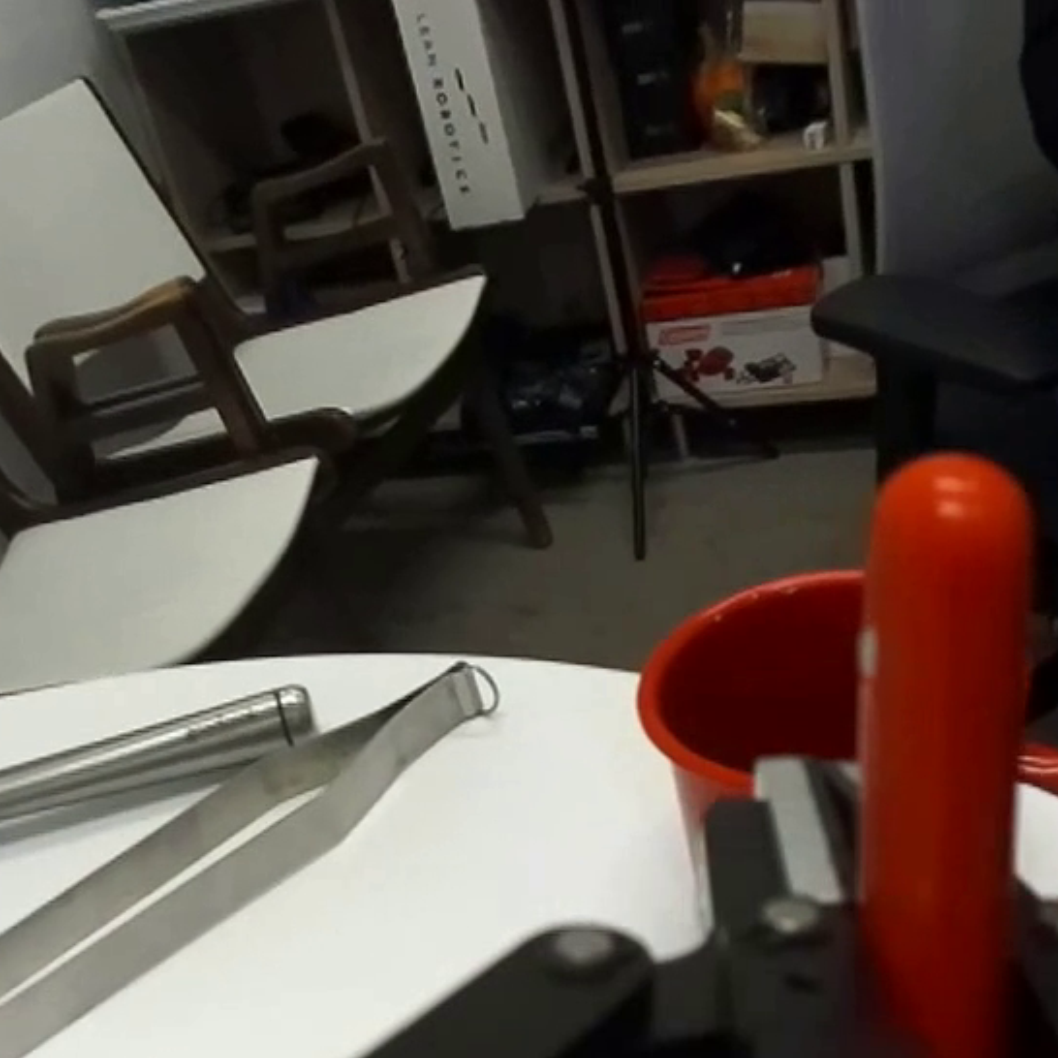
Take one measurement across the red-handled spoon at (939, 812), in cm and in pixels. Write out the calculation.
Physical size ≈ 1.2 cm
Endpoints: (860, 809), (1013, 815)
Size in pixels = √((1013 − 860)² + (815 − 809)²) = 153 px
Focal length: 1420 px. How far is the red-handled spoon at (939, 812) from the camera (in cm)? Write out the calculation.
Distance = focal length × physical size / size in pixels = 1420 × 1.2 / 153 = 11.1 cm
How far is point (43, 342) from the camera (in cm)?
168.9
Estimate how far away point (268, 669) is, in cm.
57.6
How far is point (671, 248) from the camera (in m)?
2.500
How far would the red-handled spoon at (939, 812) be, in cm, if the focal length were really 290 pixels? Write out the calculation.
Distance = focal length × physical size / size in pixels = 290 × 1.2 / 153 = 2.3 cm
